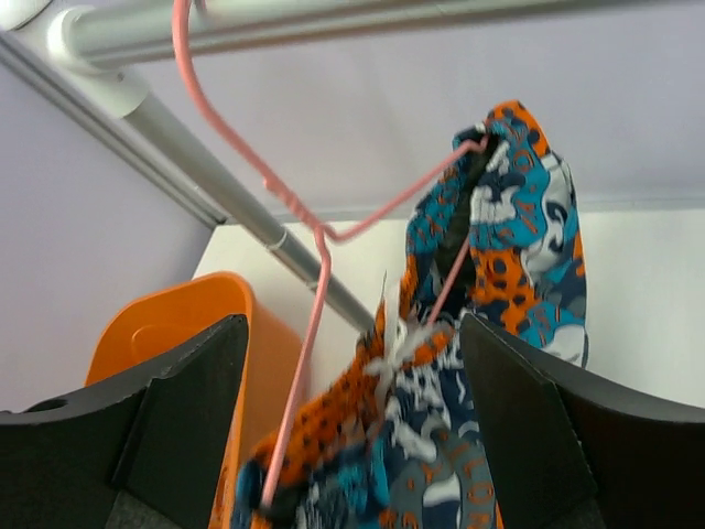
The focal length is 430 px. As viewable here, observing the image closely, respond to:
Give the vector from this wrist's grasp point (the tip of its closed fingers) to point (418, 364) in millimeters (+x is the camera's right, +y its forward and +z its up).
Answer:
(38, 104, -36)

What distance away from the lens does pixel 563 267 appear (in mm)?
330

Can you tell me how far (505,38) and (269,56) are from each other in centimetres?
26.2

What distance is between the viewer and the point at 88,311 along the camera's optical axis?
72.3cm

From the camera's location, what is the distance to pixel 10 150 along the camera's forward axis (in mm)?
618

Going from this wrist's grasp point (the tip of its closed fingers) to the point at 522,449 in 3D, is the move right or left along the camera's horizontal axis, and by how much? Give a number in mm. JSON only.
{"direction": "right", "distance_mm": 39}

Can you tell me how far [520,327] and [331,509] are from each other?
0.191 m

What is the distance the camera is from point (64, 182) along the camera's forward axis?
2.238 feet

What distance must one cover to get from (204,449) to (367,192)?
2.024ft

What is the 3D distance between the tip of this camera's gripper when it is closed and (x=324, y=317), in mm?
519

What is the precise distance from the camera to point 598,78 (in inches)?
16.43

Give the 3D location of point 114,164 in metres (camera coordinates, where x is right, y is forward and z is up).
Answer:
(-0.426, 0.750, 0.183)

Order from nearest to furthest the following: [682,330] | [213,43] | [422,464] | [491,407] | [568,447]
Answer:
[568,447] < [491,407] < [213,43] < [422,464] < [682,330]

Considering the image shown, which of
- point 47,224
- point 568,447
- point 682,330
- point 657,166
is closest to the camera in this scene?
point 568,447

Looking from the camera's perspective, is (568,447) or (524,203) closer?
(568,447)

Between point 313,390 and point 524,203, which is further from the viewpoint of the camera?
point 313,390

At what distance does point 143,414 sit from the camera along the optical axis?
7.7 cm

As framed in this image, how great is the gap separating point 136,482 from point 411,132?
0.534m

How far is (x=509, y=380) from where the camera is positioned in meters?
0.104

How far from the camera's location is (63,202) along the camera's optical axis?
26.84 inches

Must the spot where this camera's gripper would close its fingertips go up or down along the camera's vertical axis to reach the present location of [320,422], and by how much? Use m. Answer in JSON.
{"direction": "down", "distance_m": 0.057}

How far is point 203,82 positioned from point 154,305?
12.41 inches

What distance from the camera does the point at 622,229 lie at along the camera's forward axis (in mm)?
528

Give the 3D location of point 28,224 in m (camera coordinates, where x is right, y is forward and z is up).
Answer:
(-0.494, 0.641, 0.068)

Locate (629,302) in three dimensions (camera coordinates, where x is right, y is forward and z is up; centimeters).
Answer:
(30.9, 48.4, -3.8)

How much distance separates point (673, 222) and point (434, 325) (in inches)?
16.53
